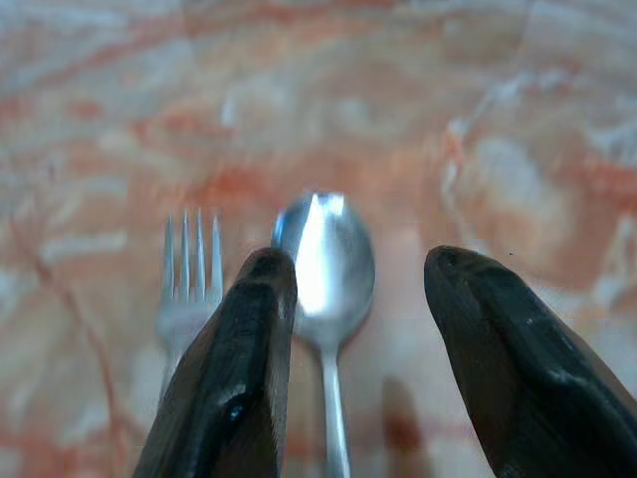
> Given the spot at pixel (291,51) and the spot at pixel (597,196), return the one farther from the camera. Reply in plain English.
Measured from the camera, the farther of the spot at pixel (291,51) and the spot at pixel (597,196) is the spot at pixel (291,51).
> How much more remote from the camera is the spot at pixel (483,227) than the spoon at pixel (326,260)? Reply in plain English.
The spot at pixel (483,227) is more remote from the camera than the spoon at pixel (326,260) by 32 millimetres.
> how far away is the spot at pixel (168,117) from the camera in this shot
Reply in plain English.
The spot at pixel (168,117) is at a depth of 234 millimetres.
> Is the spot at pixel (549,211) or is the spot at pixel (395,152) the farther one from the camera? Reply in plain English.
Of the spot at pixel (549,211) and the spot at pixel (395,152), the more distant from the viewpoint is the spot at pixel (395,152).
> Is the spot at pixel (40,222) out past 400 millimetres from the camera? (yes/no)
No.
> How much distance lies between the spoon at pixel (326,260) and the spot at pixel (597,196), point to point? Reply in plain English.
Measured in 3D, the distance from the spoon at pixel (326,260) to the spot at pixel (597,196) is 135 millimetres.
